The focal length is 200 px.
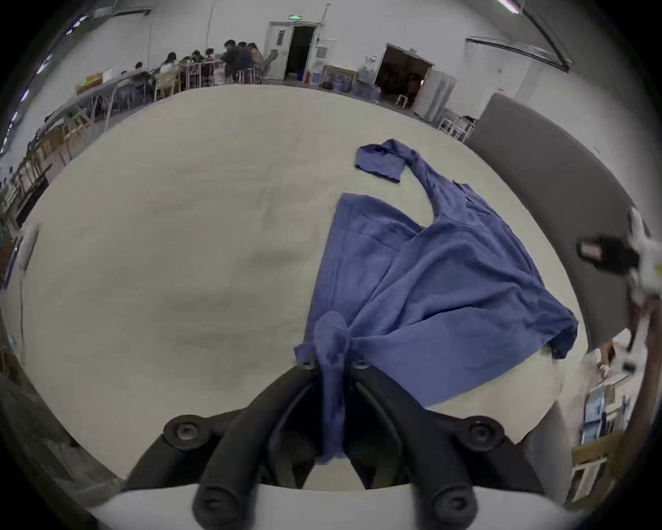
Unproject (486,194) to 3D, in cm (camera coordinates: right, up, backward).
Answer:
(49.4, 22.2, -47.9)

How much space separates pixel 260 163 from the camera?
266 millimetres

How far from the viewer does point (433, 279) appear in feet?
0.652

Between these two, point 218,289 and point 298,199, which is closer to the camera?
point 218,289

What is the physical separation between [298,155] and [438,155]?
0.520 meters

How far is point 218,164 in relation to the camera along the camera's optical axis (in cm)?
24.7

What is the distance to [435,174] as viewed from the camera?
14.99 inches

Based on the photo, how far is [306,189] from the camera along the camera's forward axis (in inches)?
9.86

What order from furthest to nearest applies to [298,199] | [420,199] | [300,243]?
1. [420,199]
2. [298,199]
3. [300,243]

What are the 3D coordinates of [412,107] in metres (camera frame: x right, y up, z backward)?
(2.872, 5.574, -5.169)

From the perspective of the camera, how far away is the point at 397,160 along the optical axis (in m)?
0.375

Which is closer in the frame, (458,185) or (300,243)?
(300,243)

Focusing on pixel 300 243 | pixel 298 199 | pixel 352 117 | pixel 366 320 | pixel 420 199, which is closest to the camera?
pixel 366 320

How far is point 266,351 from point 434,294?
17.0cm

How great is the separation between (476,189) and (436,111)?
6633mm

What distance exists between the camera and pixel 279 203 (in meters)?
0.223

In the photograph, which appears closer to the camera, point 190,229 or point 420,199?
point 190,229

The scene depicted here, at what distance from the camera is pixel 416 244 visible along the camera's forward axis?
8.53 inches

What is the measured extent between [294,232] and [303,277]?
0.179 feet

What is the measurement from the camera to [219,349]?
0.125m

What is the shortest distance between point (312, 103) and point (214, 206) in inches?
26.04

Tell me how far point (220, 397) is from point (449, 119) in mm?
7634

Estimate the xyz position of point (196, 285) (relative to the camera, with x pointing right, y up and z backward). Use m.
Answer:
(-0.116, -0.017, -0.146)
